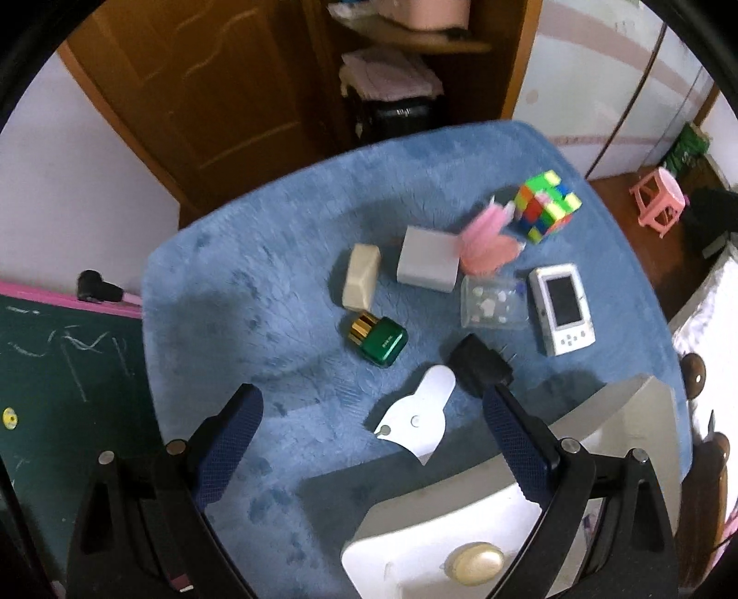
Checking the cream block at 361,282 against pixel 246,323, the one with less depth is the cream block at 361,282.
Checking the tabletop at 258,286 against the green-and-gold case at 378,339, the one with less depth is the green-and-gold case.
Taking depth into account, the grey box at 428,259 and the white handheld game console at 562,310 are 0.145 m apart.
